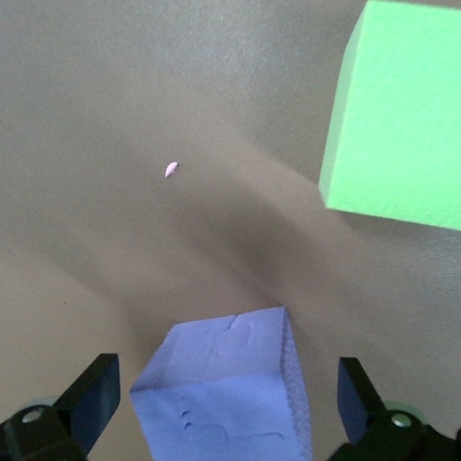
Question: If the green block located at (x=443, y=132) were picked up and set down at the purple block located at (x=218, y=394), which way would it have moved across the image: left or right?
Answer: Left.

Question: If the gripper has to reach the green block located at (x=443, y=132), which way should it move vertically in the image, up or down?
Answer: Up.

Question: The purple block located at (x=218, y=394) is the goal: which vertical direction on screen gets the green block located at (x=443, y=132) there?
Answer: Down.

